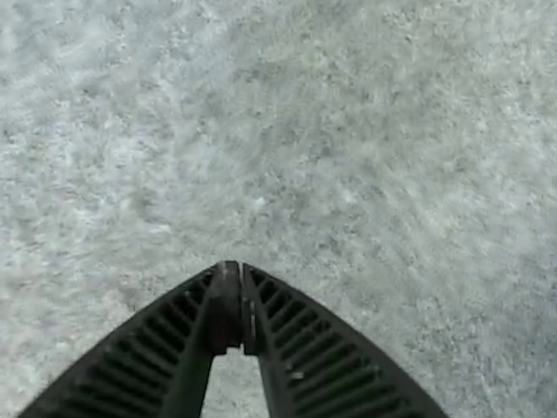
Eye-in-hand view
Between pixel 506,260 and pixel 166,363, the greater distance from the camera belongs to pixel 506,260.
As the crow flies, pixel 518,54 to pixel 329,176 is three inches.
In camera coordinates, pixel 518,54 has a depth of nine inches.
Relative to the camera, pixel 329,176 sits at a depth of eight inches.
